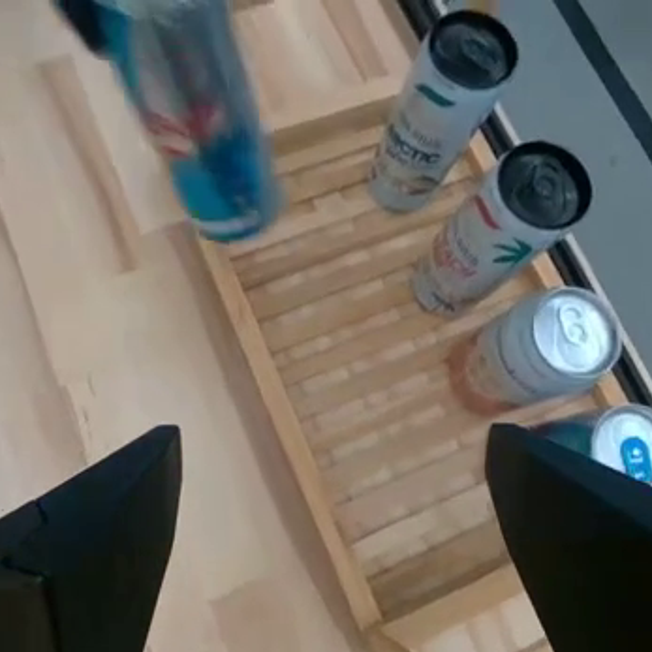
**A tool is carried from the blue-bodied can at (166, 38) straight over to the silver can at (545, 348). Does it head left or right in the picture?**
Right

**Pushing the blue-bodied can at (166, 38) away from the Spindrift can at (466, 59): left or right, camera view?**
Left

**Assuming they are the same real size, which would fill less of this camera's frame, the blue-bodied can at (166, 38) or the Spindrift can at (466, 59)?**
The Spindrift can

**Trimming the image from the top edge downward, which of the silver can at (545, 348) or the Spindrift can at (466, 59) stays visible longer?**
The silver can

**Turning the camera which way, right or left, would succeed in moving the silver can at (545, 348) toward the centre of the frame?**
Right

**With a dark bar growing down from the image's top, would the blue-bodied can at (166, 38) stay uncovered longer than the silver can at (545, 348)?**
No

